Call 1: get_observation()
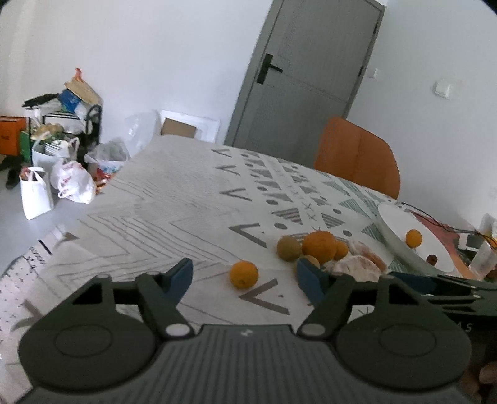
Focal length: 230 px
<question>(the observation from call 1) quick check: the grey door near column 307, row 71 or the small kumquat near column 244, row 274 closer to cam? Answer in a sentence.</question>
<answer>Looking at the grey door near column 307, row 71 and the small kumquat near column 244, row 274, the camera sits closer to the small kumquat.</answer>
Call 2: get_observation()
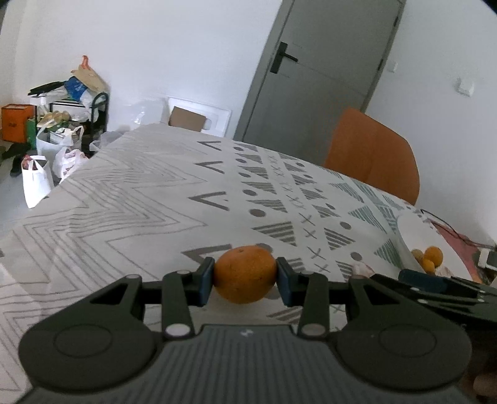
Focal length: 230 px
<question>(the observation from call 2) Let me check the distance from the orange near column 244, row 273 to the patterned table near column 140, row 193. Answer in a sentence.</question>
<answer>The orange near column 244, row 273 and the patterned table near column 140, row 193 are 5.9 in apart.</answer>
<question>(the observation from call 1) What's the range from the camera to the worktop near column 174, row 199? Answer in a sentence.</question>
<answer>Seen from the camera, the worktop near column 174, row 199 lies at a depth of 10.2 in.</answer>
